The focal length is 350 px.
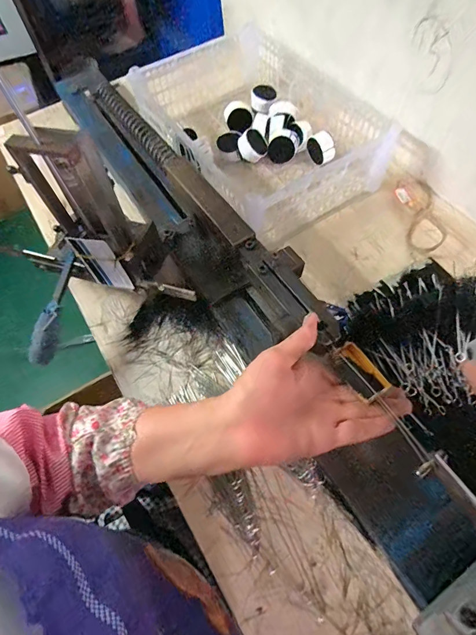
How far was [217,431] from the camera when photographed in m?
0.279

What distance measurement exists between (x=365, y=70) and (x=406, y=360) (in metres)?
0.495

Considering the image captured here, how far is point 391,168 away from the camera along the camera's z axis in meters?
0.607

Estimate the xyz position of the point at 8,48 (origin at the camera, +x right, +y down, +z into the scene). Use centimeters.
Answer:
(-92.9, -108.6, 143.5)

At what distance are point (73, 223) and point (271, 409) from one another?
0.314 metres

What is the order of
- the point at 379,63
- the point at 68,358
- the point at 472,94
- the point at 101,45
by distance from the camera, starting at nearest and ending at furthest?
the point at 472,94
the point at 379,63
the point at 68,358
the point at 101,45

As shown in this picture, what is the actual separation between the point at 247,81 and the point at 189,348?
0.579m

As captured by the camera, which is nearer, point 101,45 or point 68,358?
point 68,358

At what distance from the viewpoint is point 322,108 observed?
2.120ft

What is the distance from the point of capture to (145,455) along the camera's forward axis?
30.0 cm

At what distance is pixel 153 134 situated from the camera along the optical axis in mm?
455

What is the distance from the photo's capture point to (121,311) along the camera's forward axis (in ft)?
1.752

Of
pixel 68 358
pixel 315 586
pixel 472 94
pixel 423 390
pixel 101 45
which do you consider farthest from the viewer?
pixel 101 45

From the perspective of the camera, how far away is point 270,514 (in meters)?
0.402

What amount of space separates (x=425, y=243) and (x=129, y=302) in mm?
469

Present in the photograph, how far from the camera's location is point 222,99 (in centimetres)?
73.5

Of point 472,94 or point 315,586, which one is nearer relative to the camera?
point 315,586

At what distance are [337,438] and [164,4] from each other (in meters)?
2.398

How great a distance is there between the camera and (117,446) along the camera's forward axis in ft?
0.989

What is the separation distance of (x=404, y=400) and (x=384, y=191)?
419 mm

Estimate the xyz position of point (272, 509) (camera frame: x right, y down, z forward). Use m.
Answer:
(0.039, 0.218, 0.404)

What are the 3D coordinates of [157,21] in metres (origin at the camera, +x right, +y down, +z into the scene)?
(-0.443, -1.621, 1.945)

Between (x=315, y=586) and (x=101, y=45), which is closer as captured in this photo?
(x=315, y=586)
